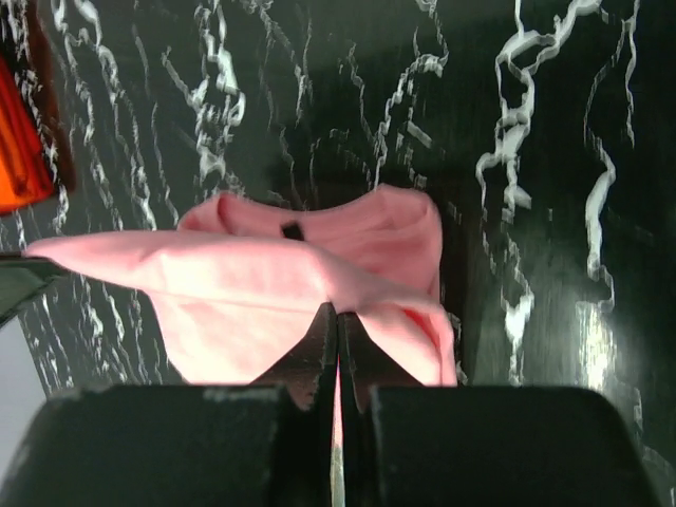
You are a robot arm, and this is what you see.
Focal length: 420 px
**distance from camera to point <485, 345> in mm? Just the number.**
246

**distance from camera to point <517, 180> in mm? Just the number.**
211

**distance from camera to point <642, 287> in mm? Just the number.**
196

